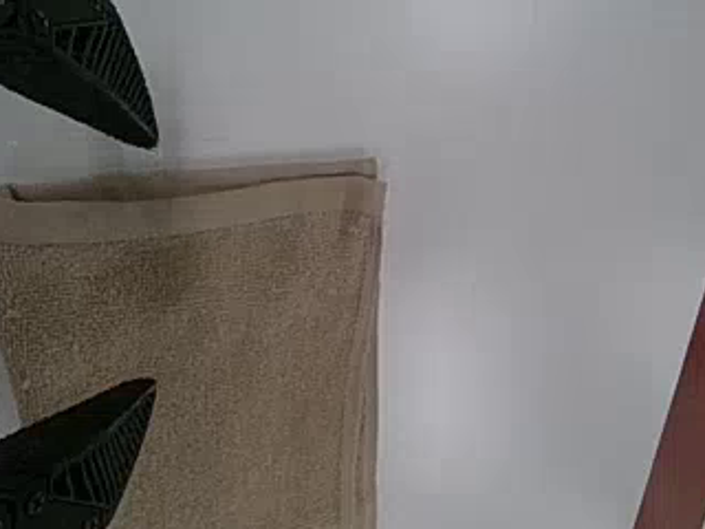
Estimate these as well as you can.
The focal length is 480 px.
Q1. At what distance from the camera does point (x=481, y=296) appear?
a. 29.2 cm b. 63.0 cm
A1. a

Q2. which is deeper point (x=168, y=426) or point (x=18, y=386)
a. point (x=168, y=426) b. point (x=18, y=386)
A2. a

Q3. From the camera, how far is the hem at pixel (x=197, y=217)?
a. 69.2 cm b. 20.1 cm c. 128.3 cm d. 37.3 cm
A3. b

